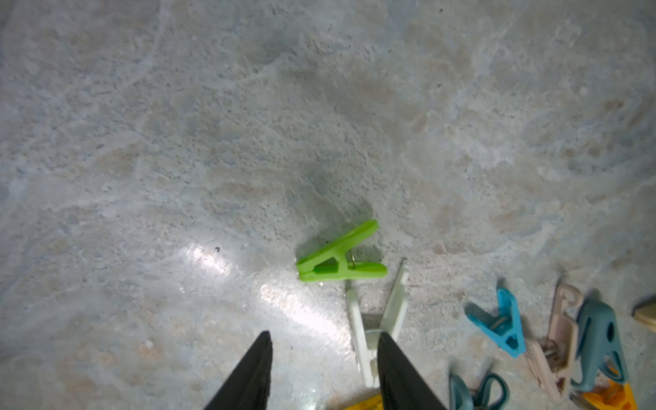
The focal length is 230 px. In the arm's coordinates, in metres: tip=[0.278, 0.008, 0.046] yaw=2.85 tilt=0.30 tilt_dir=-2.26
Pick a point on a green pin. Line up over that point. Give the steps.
Green pin: pixel (337, 256)
Where the gripper would land: (316, 288)
Error right in the image ~ 0.010 m
Error up in the image ~ 0.022 m
Image right, in the arm's axes = (cos(yaw), sin(yaw)) = (cos(2.85), sin(2.85)) = (-0.958, 0.287)
Image up, in the arm's axes = (-sin(yaw), cos(yaw)) = (-0.287, -0.958)
Move = error right * image right + error up * image up = 0.010 * (-0.958, 0.287) + 0.022 * (-0.287, -0.958) = (-0.016, -0.018) m
New position = tip + move = (0.278, 0.008) + (-0.016, -0.018) = (0.262, -0.010) m
Distance to move = sqrt((-0.016)**2 + (-0.018)**2) = 0.024 m
Lined up before the move (within 0.02 m)? 0.024 >= 0.02, so no
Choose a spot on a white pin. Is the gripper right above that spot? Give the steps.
White pin: pixel (395, 308)
Where the gripper would land: (316, 288)
Error right in the image ~ 0.044 m
Error up in the image ~ -0.011 m
Image right, in the arm's axes = (cos(yaw), sin(yaw)) = (cos(2.85), sin(2.85)) = (-0.958, 0.287)
Image up, in the arm's axes = (-sin(yaw), cos(yaw)) = (-0.287, -0.958)
Move = error right * image right + error up * image up = 0.044 * (-0.958, 0.287) + (-0.011) * (-0.287, -0.958) = (-0.039, 0.023) m
New position = tip + move = (0.278, 0.008) + (-0.039, 0.023) = (0.239, 0.031) m
Distance to move = sqrt((-0.039)**2 + 0.023**2) = 0.045 m
Lined up (within 0.02 m)? 0.045 >= 0.02, so no
